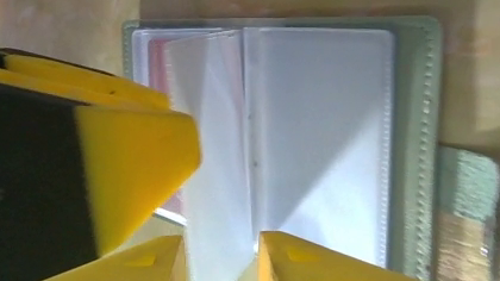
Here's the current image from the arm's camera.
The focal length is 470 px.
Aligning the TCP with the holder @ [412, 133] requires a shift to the right.
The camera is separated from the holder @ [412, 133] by 15cm.
